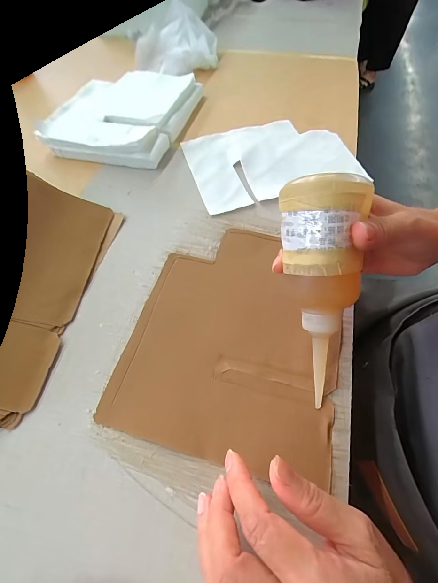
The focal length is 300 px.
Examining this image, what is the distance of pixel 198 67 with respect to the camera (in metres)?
0.60

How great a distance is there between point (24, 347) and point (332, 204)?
0.947 ft

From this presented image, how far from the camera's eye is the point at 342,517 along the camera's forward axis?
0.568ft

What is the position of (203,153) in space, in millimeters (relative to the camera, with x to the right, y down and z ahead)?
(-23, -204, 445)

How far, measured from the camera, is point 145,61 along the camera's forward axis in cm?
61.5

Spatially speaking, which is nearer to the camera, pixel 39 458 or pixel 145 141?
pixel 39 458

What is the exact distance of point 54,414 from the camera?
0.26 meters

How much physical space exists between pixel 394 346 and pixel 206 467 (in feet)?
0.74

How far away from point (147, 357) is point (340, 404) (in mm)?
175

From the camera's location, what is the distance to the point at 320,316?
0.23m

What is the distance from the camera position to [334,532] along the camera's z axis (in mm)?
170

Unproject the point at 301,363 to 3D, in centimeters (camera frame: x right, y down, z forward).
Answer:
(7.4, 6.5, 27.3)

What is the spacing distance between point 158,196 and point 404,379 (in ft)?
1.18

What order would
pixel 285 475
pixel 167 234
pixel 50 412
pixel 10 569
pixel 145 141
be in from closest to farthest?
1. pixel 285 475
2. pixel 10 569
3. pixel 50 412
4. pixel 167 234
5. pixel 145 141

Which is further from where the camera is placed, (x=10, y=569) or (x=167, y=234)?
(x=167, y=234)

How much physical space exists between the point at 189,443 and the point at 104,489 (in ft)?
0.23

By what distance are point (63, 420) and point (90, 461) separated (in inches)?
1.68

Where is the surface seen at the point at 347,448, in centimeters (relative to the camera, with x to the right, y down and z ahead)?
(10.1, 12.3, 23.7)

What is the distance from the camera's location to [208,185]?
16.49 inches

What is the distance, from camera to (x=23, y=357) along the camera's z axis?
0.28m

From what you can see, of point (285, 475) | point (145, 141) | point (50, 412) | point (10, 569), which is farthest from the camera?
point (145, 141)

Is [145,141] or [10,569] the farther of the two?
[145,141]

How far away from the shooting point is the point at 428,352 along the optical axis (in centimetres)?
27.5
